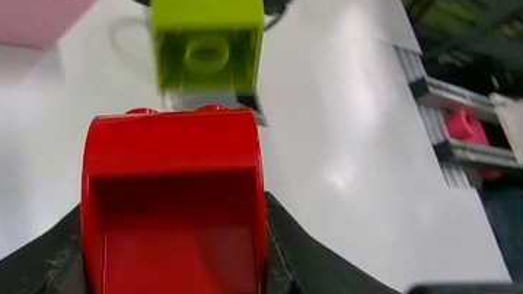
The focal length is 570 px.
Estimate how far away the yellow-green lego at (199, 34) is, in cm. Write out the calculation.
Actual span ≈ 3.1 cm
Edges: (153, 34), (262, 34)
Apparent span = 262 − 153 = 109 px
Distance = focal length × actual span ÷ apparent span = 570 × 3.1 ÷ 109 = 16.2 cm
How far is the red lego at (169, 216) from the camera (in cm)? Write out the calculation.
Actual span ≈ 3.5 cm
Edges: (81, 218), (265, 215)
Apparent span = √((265 − 81)² + (218 − 215)²) = 184 px
Distance = focal length × actual span ÷ apparent span = 570 × 3.5 ÷ 184 = 10.8 cm
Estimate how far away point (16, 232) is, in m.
0.366
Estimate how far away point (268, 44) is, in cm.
65.9
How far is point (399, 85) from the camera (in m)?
0.864
